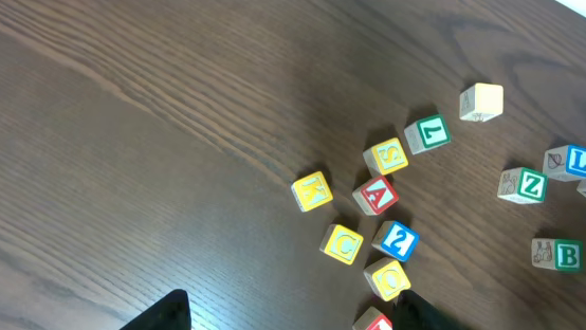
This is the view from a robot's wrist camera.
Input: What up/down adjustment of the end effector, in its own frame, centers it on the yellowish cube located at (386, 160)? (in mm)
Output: 51 mm down.
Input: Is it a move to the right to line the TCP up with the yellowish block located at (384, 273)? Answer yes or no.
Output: Yes.
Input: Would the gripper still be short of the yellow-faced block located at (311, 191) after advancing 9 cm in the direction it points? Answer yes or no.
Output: Yes.
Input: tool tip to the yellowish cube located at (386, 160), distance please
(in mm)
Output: 268 mm.
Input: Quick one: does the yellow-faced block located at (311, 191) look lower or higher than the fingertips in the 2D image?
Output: Higher.
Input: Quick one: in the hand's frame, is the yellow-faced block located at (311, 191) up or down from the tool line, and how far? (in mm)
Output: 75 mm down.
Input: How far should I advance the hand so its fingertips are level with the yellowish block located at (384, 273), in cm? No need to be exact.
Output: 19 cm.
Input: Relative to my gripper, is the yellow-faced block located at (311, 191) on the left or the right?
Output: Right.
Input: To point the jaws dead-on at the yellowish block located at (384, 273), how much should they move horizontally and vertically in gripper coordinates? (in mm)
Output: 91 mm right; 144 mm down.
